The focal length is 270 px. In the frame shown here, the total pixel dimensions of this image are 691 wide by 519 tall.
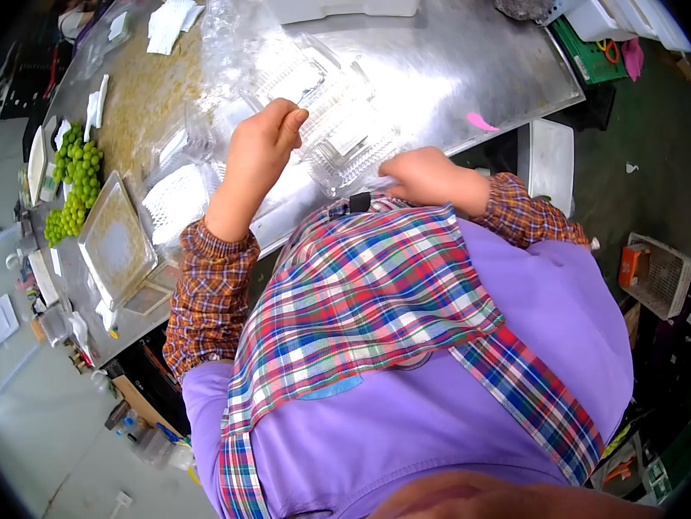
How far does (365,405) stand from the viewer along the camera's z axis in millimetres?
151

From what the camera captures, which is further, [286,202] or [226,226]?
[286,202]

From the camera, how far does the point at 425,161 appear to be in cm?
31.3

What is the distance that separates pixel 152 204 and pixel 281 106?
34.0 centimetres

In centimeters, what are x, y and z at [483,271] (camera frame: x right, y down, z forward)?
(10.3, 0.8, 17.9)

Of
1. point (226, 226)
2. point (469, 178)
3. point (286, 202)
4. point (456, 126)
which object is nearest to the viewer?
point (226, 226)

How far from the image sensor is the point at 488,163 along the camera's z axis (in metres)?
1.001

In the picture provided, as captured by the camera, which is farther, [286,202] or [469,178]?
[286,202]

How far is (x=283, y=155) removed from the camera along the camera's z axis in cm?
25.2

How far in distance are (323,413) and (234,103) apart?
55.0 cm

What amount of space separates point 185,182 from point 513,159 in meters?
1.165

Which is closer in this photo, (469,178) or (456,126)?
(469,178)

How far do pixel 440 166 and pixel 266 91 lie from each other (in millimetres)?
351

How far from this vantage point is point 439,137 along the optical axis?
41.6cm

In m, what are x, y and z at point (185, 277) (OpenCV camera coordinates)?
(-0.185, 0.020, 0.266)

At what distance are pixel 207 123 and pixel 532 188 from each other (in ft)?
3.580

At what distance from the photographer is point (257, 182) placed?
0.782 ft

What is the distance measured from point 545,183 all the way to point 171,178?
49.10 inches

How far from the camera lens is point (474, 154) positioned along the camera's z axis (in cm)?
102.4

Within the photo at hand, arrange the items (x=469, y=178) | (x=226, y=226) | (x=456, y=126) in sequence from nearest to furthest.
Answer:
1. (x=226, y=226)
2. (x=469, y=178)
3. (x=456, y=126)

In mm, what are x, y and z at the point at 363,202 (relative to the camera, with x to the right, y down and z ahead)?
(26, -84, 383)

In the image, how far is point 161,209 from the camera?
40.3 centimetres

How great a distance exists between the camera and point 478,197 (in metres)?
0.288
